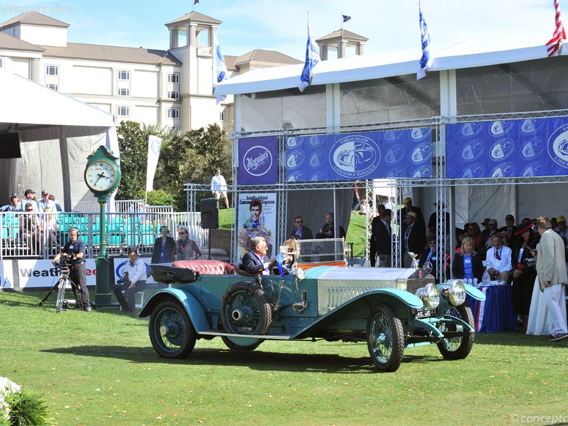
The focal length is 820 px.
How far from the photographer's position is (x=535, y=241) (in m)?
14.0

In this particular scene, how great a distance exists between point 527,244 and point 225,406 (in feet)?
27.0

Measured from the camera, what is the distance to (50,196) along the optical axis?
22481 millimetres

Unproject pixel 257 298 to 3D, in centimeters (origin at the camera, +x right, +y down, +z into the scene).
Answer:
(-31, 101, 964)

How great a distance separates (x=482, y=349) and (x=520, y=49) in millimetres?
6321

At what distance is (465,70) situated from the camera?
15.8 m

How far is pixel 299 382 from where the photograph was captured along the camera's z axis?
8421 millimetres

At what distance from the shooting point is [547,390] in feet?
25.6

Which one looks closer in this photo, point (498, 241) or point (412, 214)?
point (498, 241)

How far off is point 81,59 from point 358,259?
6632 cm

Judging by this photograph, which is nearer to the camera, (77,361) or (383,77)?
(77,361)

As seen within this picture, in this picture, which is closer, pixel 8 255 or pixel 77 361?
pixel 77 361

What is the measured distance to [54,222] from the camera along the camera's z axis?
774 inches

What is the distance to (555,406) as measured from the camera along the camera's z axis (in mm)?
7014

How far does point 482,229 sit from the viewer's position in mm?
18600

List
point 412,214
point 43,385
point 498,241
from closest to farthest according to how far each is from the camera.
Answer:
point 43,385 → point 498,241 → point 412,214

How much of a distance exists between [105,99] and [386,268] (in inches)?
2723

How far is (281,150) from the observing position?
1806cm

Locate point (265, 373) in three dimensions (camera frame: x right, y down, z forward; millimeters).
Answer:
(-204, 1772, 9057)

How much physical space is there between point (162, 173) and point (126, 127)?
533 centimetres

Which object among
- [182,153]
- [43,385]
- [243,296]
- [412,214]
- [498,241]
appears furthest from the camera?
[182,153]

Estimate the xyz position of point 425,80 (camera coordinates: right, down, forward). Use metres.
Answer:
(2.83, -2.65, 16.33)

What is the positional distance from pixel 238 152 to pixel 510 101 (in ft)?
20.4
